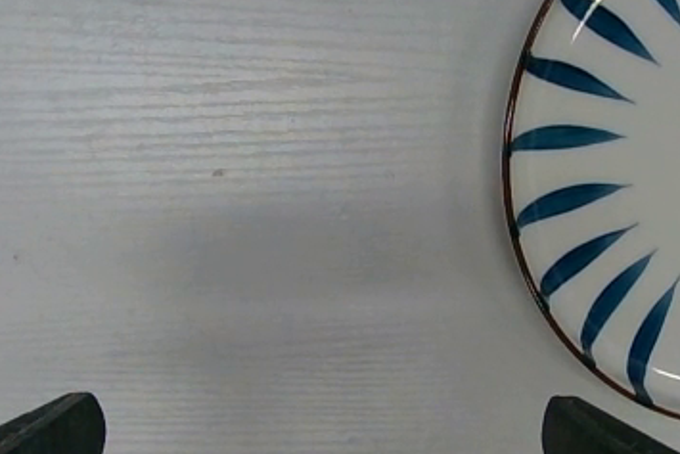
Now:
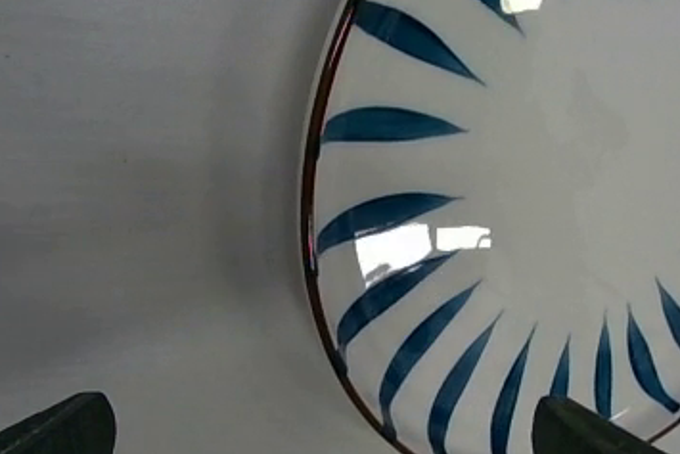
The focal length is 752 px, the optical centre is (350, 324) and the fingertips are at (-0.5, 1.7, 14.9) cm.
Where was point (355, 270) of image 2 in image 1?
[548, 243]
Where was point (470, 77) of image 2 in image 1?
[620, 98]
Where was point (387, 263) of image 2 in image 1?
[573, 237]
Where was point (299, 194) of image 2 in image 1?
[500, 187]
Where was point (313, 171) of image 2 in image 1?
[506, 169]
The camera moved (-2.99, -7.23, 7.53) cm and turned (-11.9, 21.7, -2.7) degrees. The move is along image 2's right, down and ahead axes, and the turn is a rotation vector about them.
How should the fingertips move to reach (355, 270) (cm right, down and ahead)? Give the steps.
Same point in image 1: (548, 243)
Lens distortion: small
With the camera's turn undone = (548, 243) rotated by (11.9, -21.7, 2.7) degrees = (267, 85)
Disparity in y = 85 − 270 = -185 px
Pixels from centre = 85 − 324 = -239 px
Depth = (focal length × move down − pixels from centre × move ahead) / disparity = (752 × (-7.23) − (-239) × 7.53) / (-185) = (-5436.96 − (-1799.67)) / (-185) = -3637.29 / (-185) = 19.7 cm
Right of the camera = (x − centre x) × depth / focal length = (355 − 350) × 19.7 / 752 = 0.1 cm
Down from the camera = (y − centre y) × depth / focal length = (270 − 324) × 19.7 / 752 = -1.4 cm
From the fingertips = (right, down, depth) − fingertips = (0.1, -1.4, 19.7) − (-0.5, 1.7, 14.9) = (0.6, -3.1, 4.8) cm
Between the fingers? no
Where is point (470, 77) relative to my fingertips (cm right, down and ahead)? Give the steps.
Same point in image 1: (620, 98)
Lens distortion: small
With the camera's turn undone = (620, 98) rotated by (11.9, -21.7, 2.7) degrees = (347, -59)
Disparity in y = -59 − 77 = -136 px
Pixels from centre = -59 − 324 = -383 px
Depth = (focal length × move down − pixels from centre × move ahead) / disparity = (752 × (-7.23) − (-383) × 7.53) / (-136) = (-5436.96 − (-2883.99)) / (-136) = -2552.97 / (-136) = 18.8 cm
Right of the camera = (x − centre x) × depth / focal length = (470 − 350) × 18.8 / 752 = 3.0 cm
Down from the camera = (y − centre y) × depth / focal length = (77 − 324) × 18.8 / 752 = -6.2 cm
From the fingertips = (right, down, depth) − fingertips = (3.0, -6.2, 18.8) − (-0.5, 1.7, 14.9) = (3.5, -7.9, 3.9) cm
Between the fingers? no
